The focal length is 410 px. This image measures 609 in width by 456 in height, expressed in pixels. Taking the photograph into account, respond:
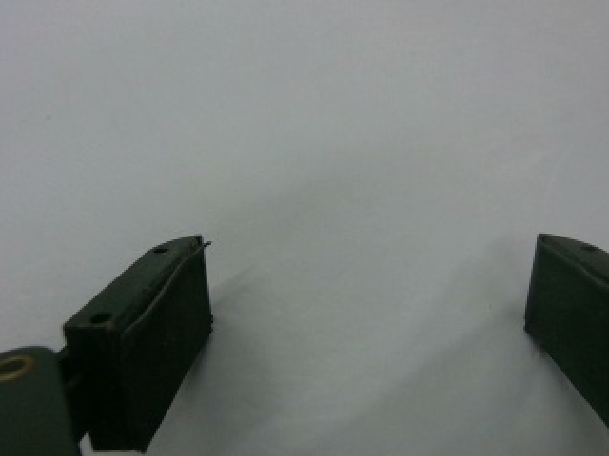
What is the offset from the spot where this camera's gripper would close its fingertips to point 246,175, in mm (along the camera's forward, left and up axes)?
(16, 36, 24)

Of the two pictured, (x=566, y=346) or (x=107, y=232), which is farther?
(x=107, y=232)

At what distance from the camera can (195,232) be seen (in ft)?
0.387

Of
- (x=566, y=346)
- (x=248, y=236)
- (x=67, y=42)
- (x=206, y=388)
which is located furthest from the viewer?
(x=67, y=42)

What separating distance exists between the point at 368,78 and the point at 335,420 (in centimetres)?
11.6

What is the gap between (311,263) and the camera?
0.111 m

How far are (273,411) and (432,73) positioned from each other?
0.128 m

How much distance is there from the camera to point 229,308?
10.5cm

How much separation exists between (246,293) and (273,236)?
0.059 ft

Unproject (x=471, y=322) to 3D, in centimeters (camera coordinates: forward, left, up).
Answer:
(10.1, -4.2, -2.4)

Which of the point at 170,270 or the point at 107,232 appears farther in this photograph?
the point at 107,232

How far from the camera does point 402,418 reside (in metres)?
0.090

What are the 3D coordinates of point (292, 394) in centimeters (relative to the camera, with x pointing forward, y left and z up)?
(9.4, 0.3, -3.8)

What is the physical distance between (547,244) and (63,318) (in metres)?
0.112

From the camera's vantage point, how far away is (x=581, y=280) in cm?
6.6

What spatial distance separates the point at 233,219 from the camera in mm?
120

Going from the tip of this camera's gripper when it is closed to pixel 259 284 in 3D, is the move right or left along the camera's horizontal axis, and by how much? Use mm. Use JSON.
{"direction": "left", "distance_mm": 30}

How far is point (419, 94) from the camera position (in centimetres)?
14.6

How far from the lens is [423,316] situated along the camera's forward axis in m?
0.102

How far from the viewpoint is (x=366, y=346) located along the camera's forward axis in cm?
9.9

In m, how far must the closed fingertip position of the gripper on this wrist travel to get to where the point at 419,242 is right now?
0.014

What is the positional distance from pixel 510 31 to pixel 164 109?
142 millimetres

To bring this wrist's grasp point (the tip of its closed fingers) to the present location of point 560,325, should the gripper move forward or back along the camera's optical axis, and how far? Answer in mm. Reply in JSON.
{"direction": "back", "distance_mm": 41}

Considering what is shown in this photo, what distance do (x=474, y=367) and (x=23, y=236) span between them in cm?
12.4

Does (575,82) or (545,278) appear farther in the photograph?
(575,82)

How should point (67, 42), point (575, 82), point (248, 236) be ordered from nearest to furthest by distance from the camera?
point (248, 236)
point (575, 82)
point (67, 42)

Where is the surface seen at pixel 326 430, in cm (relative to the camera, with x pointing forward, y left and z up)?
(8.9, -0.5, -4.4)
